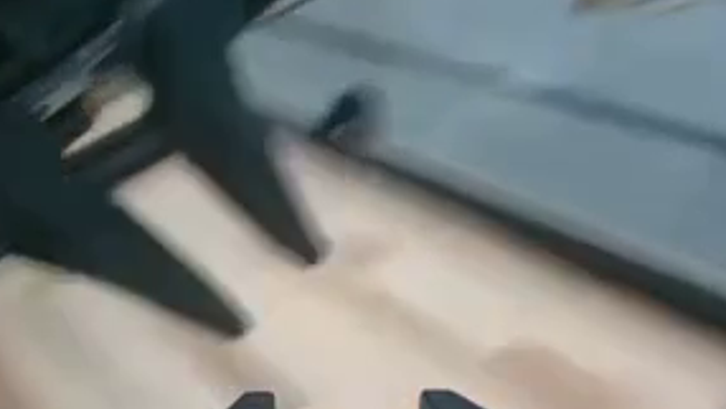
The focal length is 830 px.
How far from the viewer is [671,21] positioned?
9.339 feet

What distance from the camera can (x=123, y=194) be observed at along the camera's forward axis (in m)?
0.78

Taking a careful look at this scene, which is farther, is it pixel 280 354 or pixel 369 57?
pixel 369 57

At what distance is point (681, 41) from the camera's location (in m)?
2.71

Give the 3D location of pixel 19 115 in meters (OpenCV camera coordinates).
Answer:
(-0.084, -0.022, 0.197)

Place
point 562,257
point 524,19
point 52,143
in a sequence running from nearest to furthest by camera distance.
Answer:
point 52,143 < point 562,257 < point 524,19

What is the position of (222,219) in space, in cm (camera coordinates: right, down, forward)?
(-12.2, 1.3, 70.0)

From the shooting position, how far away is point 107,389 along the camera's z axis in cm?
54.3

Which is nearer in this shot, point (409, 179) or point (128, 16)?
point (128, 16)

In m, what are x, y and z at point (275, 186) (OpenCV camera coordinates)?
(-0.024, -0.004, 0.218)

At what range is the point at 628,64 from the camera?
2.66m

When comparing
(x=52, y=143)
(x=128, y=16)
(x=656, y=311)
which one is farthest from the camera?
(x=656, y=311)

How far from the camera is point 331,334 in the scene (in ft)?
1.81

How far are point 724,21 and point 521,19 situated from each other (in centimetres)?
65.5

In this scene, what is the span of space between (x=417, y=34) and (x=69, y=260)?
3.03 metres

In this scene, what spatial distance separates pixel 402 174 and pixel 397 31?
2.62 meters

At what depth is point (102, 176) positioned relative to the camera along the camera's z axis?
787 millimetres

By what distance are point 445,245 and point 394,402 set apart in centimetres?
15.3

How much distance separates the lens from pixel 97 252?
200 mm

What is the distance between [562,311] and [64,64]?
39.4 centimetres

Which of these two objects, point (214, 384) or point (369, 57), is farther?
point (369, 57)

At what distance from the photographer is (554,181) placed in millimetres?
2215

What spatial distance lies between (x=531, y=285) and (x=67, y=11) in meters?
0.41
